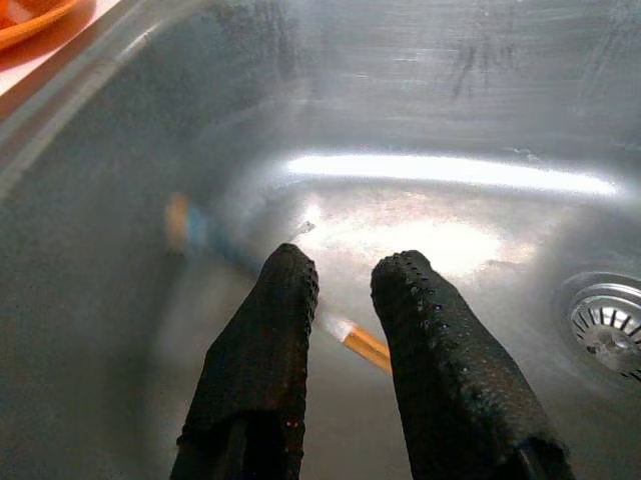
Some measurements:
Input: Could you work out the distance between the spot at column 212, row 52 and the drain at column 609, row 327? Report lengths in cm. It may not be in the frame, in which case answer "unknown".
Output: 37.9 cm
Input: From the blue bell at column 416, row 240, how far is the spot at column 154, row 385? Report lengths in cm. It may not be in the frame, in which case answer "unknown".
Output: unknown
